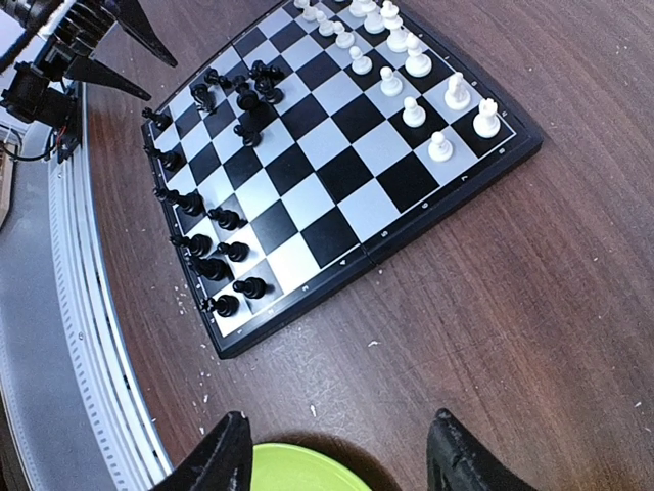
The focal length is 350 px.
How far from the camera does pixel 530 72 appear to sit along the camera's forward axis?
0.21 metres

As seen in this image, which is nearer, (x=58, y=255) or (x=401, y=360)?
(x=401, y=360)

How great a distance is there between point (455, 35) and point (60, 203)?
56.7cm

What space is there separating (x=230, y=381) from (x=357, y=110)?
23.5 cm

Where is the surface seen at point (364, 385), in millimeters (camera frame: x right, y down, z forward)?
(22, 98, 225)

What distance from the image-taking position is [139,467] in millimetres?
287

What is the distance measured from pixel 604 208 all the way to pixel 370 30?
0.735 ft

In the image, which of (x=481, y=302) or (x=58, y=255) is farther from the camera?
(x=58, y=255)

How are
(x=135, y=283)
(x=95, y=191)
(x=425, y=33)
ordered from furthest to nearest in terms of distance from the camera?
(x=95, y=191) → (x=135, y=283) → (x=425, y=33)

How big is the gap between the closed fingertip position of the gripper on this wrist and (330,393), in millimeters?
150

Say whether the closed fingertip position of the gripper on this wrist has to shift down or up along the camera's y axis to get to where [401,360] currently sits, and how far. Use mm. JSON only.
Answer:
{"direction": "down", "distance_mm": 24}

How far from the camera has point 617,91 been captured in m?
0.19

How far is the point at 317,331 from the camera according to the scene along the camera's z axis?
0.24 m

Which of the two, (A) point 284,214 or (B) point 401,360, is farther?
(A) point 284,214

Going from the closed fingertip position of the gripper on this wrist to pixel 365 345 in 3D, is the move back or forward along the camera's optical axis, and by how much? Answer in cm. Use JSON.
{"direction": "forward", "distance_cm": 13.7}

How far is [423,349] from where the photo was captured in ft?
0.70

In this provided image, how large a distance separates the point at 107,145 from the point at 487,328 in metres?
0.49

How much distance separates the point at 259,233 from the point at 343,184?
0.240 ft

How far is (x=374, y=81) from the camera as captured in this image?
0.24 m

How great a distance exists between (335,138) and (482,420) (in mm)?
221

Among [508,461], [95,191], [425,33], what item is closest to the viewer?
[508,461]

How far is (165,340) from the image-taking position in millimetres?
297

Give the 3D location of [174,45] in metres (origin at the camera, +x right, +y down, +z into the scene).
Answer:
(-0.212, -0.265, 0.382)

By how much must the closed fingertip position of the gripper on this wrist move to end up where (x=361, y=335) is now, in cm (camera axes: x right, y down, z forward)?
(1.8, 0.8, 14.0)

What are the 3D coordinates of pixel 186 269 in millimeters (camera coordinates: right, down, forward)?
(-124, 23, 278)

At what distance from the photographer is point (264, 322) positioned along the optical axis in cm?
24.2

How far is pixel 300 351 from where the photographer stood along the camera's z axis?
0.24m
